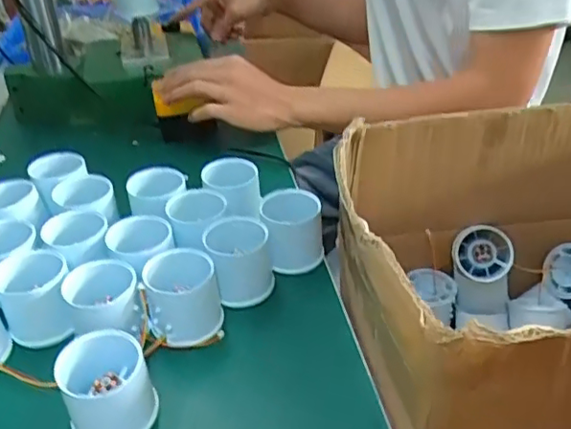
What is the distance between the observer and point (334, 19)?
3.321 ft

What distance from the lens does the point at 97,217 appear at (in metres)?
0.495

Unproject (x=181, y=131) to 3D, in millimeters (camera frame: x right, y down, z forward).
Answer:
(-124, -99, 699)

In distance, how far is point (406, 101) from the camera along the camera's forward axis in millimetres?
733

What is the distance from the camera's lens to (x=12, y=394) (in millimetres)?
424

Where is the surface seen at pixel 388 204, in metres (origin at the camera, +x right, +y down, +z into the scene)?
(0.100, -0.010, 0.570)

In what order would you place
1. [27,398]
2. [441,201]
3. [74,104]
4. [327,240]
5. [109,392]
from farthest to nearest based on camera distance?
[327,240] → [74,104] → [441,201] → [27,398] → [109,392]

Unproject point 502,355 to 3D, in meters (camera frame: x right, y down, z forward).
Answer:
(0.109, 0.071, 0.296)

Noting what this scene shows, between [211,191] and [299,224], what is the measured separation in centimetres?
9.3

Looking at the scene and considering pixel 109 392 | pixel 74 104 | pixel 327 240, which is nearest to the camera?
pixel 109 392

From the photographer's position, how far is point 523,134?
50.7 centimetres

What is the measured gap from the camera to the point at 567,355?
299 millimetres

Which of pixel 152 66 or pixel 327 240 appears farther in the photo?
pixel 327 240

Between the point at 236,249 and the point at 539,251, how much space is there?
352mm

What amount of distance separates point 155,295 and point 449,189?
11.66 inches

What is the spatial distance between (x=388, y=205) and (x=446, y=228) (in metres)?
0.076

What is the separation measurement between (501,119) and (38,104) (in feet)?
1.891

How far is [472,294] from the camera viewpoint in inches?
23.61

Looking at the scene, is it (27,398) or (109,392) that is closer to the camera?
(109,392)

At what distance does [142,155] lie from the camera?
0.722 meters

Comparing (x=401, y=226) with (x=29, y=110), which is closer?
(x=401, y=226)

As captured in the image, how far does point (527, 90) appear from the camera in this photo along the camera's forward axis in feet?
2.438

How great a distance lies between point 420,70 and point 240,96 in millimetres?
292
